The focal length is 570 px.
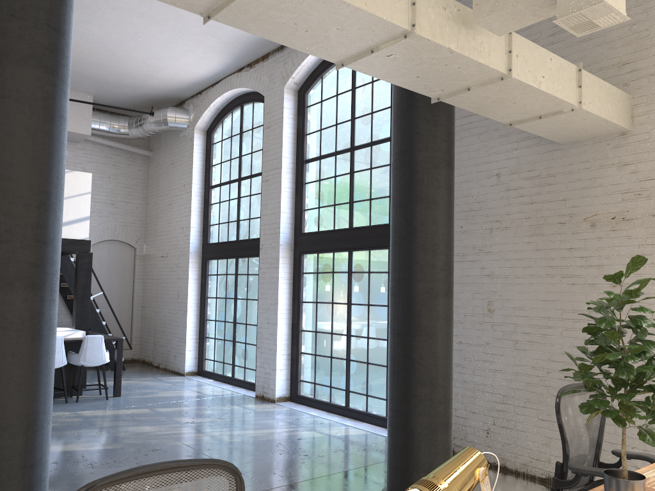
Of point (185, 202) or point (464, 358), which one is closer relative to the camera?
point (464, 358)

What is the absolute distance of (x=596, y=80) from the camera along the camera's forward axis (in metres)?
4.26

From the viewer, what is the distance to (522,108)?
13.5 ft

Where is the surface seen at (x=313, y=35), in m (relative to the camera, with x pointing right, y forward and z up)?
(-0.08, 3.02, 1.17)

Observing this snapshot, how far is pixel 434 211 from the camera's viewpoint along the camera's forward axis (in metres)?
4.52

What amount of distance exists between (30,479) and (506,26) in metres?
3.31

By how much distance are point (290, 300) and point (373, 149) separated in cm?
262

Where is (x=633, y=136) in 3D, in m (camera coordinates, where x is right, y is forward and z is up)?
(2.49, 4.61, 0.96)

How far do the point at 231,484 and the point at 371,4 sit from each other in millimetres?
2247

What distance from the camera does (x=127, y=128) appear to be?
11707mm

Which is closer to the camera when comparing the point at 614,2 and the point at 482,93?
the point at 614,2

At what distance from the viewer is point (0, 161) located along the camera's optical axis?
258 centimetres

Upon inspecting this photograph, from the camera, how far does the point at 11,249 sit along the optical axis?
102 inches

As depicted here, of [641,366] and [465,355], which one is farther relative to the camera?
[465,355]

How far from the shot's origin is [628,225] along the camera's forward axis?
4598mm

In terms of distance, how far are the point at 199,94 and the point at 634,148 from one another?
27.1ft

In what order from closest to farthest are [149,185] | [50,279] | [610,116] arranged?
[50,279] → [610,116] → [149,185]

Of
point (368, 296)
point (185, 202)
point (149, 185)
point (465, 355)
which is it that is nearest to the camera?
point (465, 355)

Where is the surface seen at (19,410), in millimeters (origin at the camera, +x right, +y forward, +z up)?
(-1408, 2594, -716)

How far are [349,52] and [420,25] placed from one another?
0.44 meters

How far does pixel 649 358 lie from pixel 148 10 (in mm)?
7564

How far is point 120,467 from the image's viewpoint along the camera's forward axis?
204 inches

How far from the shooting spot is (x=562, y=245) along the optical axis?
502cm
